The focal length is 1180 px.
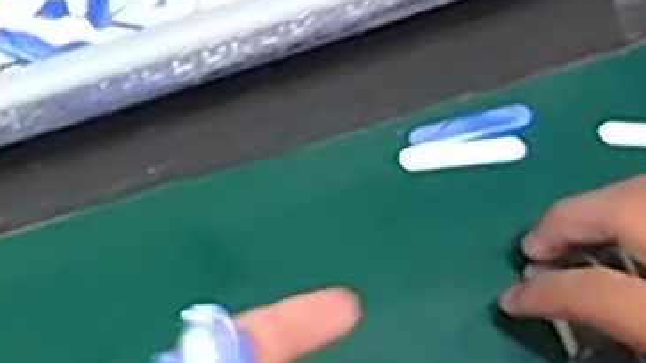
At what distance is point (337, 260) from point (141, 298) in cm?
8.0

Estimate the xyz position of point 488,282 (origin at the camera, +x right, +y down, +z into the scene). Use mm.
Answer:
(65, 40, 483)

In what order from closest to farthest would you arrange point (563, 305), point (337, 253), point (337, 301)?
point (337, 301)
point (563, 305)
point (337, 253)

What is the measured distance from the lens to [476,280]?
1.584 ft

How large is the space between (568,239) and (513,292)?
0.029m

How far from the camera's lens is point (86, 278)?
47.1 centimetres

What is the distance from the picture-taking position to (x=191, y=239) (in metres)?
0.479

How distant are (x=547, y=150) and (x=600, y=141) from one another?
0.022 meters

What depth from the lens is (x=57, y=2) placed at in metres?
0.521

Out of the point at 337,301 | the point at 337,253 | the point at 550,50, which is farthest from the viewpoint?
the point at 550,50

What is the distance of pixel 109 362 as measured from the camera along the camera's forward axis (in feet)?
1.515

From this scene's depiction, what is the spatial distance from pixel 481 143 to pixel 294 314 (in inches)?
7.04

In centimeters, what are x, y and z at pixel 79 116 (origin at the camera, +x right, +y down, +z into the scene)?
(-10.5, -2.8, 50.1)

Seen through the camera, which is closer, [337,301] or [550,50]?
[337,301]

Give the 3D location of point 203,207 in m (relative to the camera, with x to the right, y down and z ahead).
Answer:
(-0.049, 0.011, 0.484)

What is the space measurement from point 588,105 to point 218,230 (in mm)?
169

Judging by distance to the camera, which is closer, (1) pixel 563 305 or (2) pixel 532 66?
(1) pixel 563 305

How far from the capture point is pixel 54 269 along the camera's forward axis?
0.472 metres

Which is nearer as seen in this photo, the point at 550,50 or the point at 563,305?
the point at 563,305

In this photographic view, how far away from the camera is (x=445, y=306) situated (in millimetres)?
478

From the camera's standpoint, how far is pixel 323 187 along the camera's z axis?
49.1 centimetres

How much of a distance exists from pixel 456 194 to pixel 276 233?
78 mm

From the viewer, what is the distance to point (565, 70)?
1.732ft
